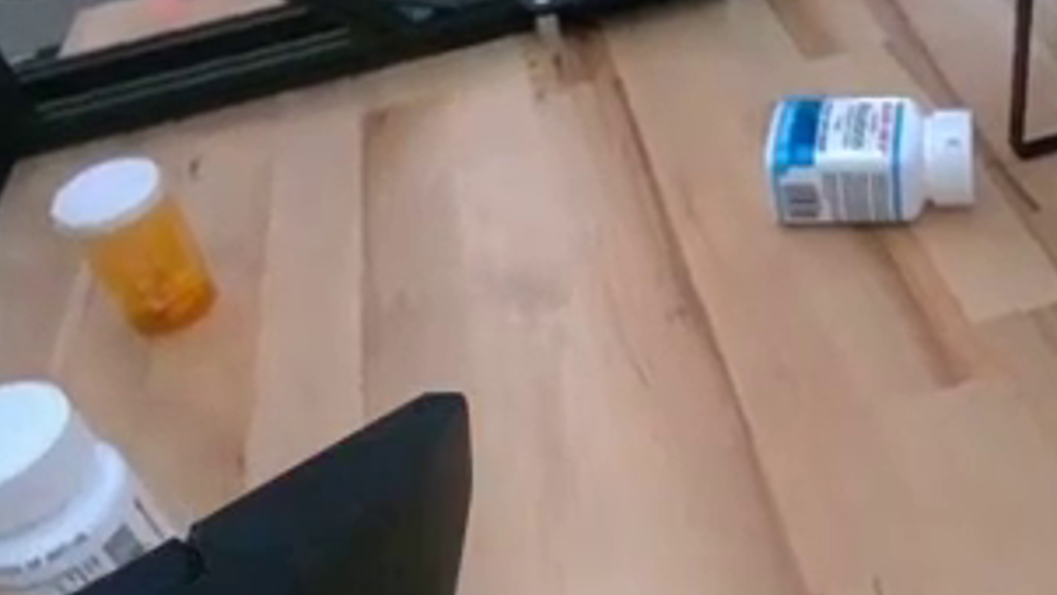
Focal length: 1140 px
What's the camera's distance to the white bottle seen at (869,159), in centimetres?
45.6
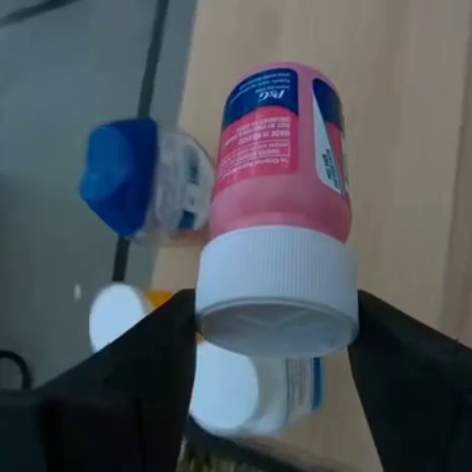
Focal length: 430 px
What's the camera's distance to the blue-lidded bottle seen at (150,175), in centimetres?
22.9
